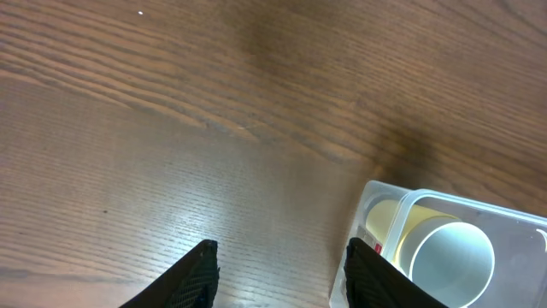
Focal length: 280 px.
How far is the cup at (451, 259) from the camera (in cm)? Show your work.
True size ≈ 8.2 cm
Edges: (410, 232), (487, 283)
Size in the image = √((487 - 410)² + (283 - 232)²) = 92 px
Distance = focal length · true size / size in the image = 280 · 8.2 / 92 = 25.0 cm
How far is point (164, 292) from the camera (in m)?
0.061
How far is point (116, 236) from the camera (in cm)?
29.3
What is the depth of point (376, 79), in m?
0.311
